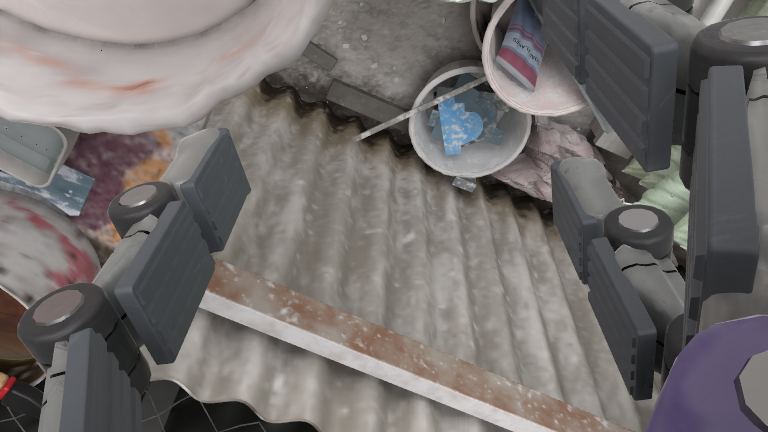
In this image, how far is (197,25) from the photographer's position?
1.025ft

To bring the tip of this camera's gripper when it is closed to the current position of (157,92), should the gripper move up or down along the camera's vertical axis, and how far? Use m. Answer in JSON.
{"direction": "up", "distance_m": 0.046}

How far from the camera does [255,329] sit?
720 mm

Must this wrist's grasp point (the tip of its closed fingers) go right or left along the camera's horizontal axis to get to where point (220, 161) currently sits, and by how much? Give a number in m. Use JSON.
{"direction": "left", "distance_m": 0.042}

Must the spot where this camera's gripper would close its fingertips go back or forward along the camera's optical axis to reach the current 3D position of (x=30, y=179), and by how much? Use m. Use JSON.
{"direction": "forward", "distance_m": 0.260}

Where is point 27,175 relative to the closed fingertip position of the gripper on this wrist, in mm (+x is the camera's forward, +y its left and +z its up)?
(260, 245, 14)

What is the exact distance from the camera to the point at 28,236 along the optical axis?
1.414ft

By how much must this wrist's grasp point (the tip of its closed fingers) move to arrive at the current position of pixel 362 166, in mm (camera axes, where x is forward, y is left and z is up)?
(1041, 44, 86)

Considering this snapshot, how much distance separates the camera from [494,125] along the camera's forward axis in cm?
121.9

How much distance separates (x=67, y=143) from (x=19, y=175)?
0.159ft

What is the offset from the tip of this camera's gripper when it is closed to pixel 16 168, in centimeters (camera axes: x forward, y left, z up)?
(25.8, 25.2, 1.9)

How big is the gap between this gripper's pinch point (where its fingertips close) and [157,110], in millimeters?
176

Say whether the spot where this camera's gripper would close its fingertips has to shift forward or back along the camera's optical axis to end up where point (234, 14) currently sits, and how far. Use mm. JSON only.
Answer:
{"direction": "forward", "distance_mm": 162}

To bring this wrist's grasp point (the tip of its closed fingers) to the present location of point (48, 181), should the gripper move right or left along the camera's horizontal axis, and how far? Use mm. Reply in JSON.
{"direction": "left", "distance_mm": 229}

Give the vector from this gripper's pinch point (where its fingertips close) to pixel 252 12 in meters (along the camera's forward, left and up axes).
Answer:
(0.153, 0.067, 0.089)

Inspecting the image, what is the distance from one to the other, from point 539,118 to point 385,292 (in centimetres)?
58.3

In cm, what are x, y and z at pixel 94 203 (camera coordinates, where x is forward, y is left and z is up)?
(46.1, 22.5, 1.0)

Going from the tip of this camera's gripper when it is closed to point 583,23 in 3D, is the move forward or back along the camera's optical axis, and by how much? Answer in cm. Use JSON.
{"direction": "back", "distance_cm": 3.3}

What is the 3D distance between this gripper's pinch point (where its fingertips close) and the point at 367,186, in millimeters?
988
